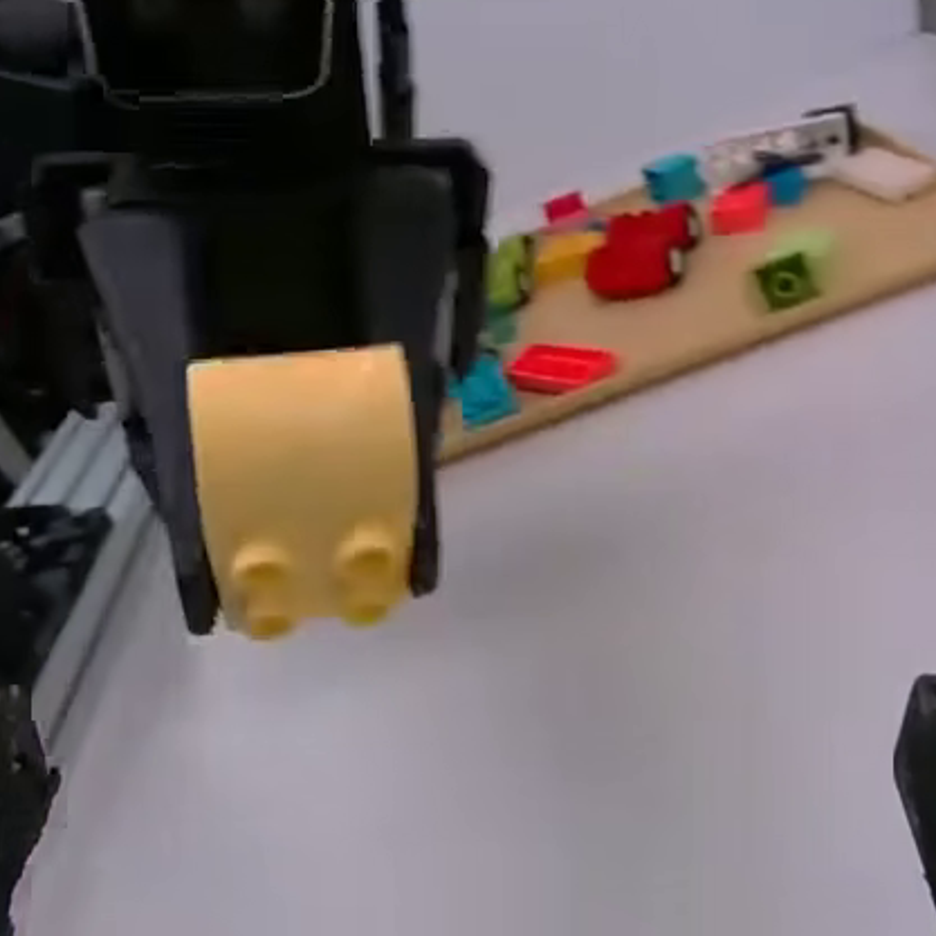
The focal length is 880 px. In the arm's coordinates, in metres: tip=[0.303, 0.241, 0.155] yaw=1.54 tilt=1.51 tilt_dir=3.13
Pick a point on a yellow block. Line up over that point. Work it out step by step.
Yellow block: at (301, 447)
Where the gripper would land: below the picture
Offset right in the picture ≈ -0.017 m
Offset up in the picture ≈ 0.037 m
Picture right, in the arm's axes = (cos(yaw), sin(yaw)) = (cos(1.54), sin(1.54)) = (0.031, 1.000)
Picture up, in the arm's axes = (-sin(yaw), cos(yaw)) = (-1.000, 0.031)
Move = offset right · picture right + offset up · picture up = -0.017 · (0.031, 1.000) + 0.037 · (-1.000, 0.031) = (-0.038, -0.016) m
New position = tip + move = (0.303, 0.241) + (-0.038, -0.016) = (0.265, 0.225) m
Length of the move = √((-0.038)² + (-0.016)²) = 0.041 m
Lined up already (within 0.02 m)? 0.041 ≥ 0.02, so no
